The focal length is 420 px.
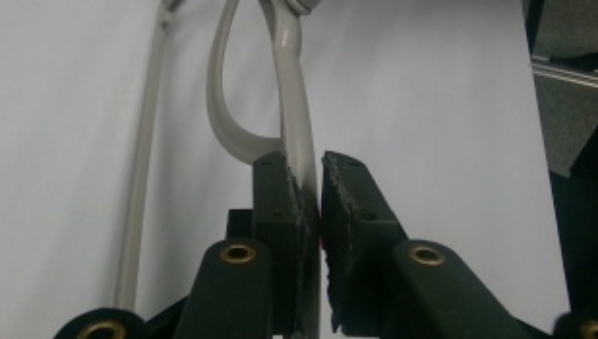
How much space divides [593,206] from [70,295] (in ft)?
1.191

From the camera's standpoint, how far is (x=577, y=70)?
4.411 feet

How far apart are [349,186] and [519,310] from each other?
0.161 meters

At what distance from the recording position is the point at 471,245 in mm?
221

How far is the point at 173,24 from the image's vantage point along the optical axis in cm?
29.9

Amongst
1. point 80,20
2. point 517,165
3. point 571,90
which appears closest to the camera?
point 517,165

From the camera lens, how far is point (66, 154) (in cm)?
22.7

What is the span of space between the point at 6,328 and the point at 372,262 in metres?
0.179

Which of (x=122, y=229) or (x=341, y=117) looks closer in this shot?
(x=122, y=229)

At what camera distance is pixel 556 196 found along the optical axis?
343 mm

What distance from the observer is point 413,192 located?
236mm

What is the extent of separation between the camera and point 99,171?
0.223 m

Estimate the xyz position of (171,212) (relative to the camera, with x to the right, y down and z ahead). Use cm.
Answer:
(-6.7, 2.2, 21.4)

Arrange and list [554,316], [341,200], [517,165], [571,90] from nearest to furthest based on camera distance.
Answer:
1. [341,200]
2. [554,316]
3. [517,165]
4. [571,90]

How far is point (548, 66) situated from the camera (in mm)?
1343

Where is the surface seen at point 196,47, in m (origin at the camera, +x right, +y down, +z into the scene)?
(-0.072, -0.085, 0.287)

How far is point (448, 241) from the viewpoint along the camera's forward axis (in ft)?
0.724

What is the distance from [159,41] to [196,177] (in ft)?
0.385

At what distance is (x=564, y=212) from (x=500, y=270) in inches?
6.22

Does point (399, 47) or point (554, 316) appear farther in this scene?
point (399, 47)

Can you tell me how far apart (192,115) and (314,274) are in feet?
0.603

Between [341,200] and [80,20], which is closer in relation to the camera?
[341,200]

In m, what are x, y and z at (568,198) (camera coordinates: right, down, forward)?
(0.208, 0.022, 0.341)
